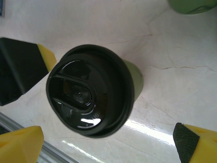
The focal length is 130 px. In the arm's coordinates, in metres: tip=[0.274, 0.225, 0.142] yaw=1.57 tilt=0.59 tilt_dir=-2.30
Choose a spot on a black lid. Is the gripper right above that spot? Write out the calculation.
Black lid: at (89, 100)
Going straight down, the gripper lands at: (121, 121)
Gap right in the image ≈ -0.025 m
Gap up in the image ≈ 0.018 m
Image right, in the arm's axes = (cos(yaw), sin(yaw)) = (cos(1.57), sin(1.57)) = (0.001, 1.000)
Image up, in the arm's axes = (-sin(yaw), cos(yaw)) = (-1.000, 0.001)
Move = gap right × image right + gap up × image up = -0.025 × (0.001, 1.000) + 0.018 × (-1.000, 0.001) = (-0.018, -0.025) m
Target = tip + move = (0.274, 0.225) + (-0.018, -0.025) = (0.256, 0.200) m
Distance to move = √((-0.018)² + (-0.025)²) = 0.031 m
Lined up (within 0.02 m)? 0.031 ≥ 0.02, so no
